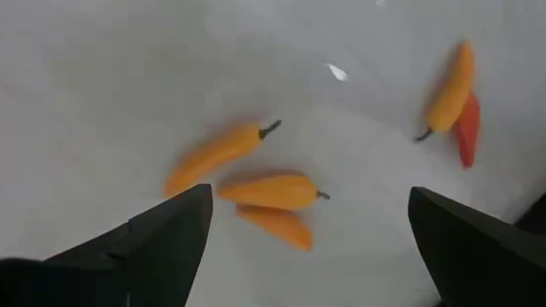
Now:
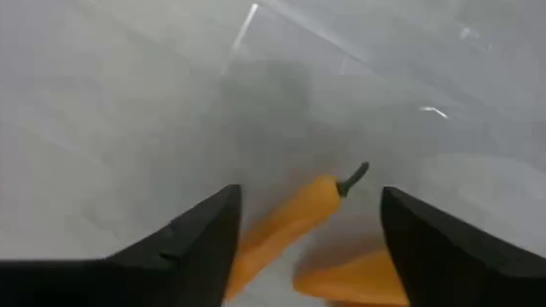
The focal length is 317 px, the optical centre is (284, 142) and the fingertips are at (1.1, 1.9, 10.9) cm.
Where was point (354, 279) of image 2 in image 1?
[262, 192]
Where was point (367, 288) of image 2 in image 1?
[269, 196]
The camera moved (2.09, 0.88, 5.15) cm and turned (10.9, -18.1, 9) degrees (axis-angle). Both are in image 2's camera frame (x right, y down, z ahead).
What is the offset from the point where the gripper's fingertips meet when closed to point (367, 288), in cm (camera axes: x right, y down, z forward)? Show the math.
Same point in image 1: (269, 196)
Lens distortion: small
Without the rotation = (269, 196) rotated by (-10.9, 18.1, -9) degrees = (388, 258)
Disparity in y = 258 − 288 = -30 px
Pixels from centre = 258 − 142 = 116 px
Depth = (focal length × move down − pixels from centre × move ahead) ÷ disparity = (317 × 0.88 − 116 × 5.15) ÷ (-30) = (278.96 − 597.4) ÷ (-30) = -318.44 ÷ (-30) = 10.6 cm
Right of the camera = (x − centre x) × depth ÷ focal length = (367 − 284) × 10.6 ÷ 317 = 2.8 cm
Down from the camera = (y − centre y) × depth ÷ focal length = (288 − 142) × 10.6 ÷ 317 = 4.9 cm
From the fingertips = (right, down, depth) − fingertips = (2.8, 4.9, 10.6) − (1.1, 1.9, 10.9) = (1.7, 3.0, -0.3) cm
Between the fingers? no
